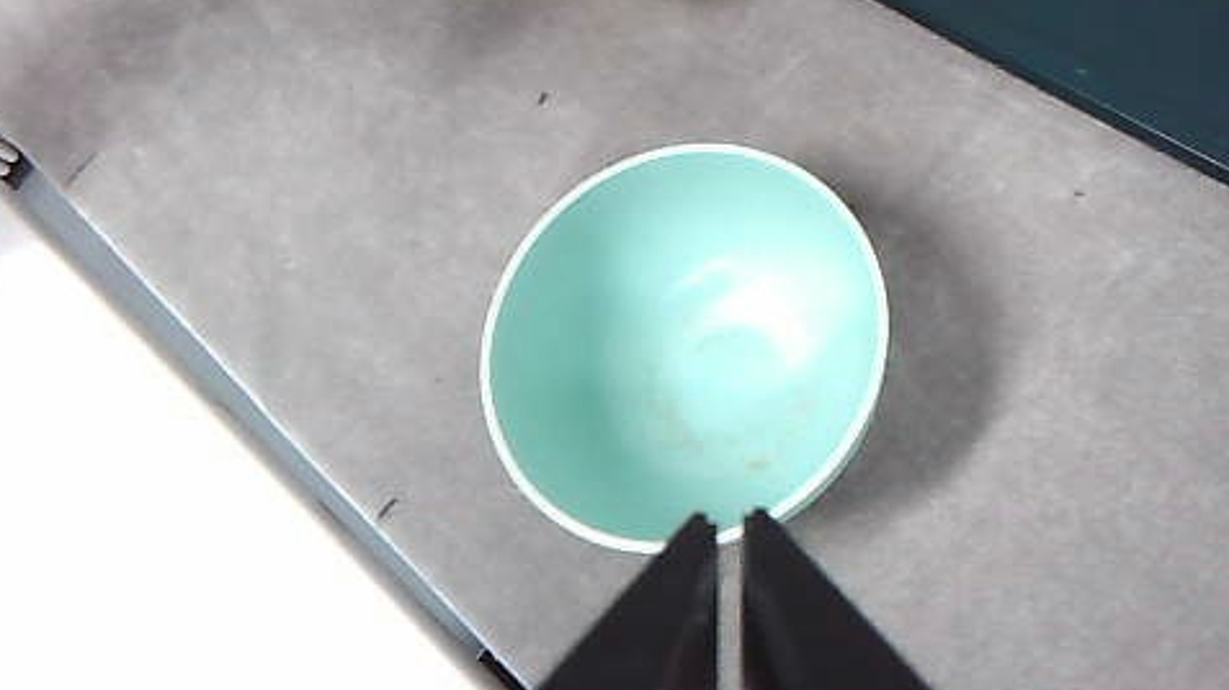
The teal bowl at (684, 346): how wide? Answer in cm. 11.8 centimetres
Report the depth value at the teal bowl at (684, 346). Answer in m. 0.382 metres
